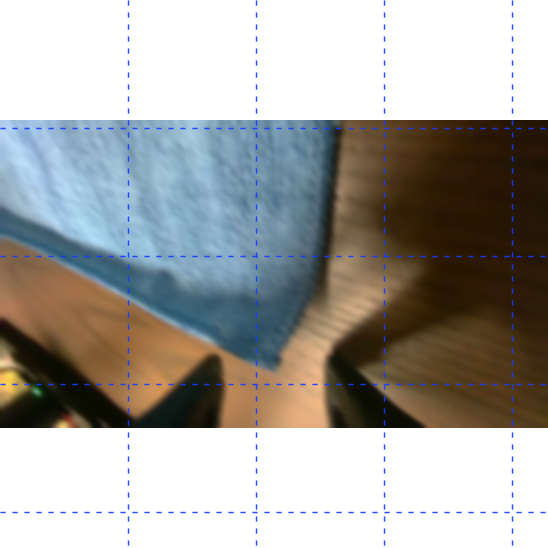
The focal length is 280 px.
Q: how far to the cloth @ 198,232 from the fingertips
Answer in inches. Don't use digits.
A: two inches
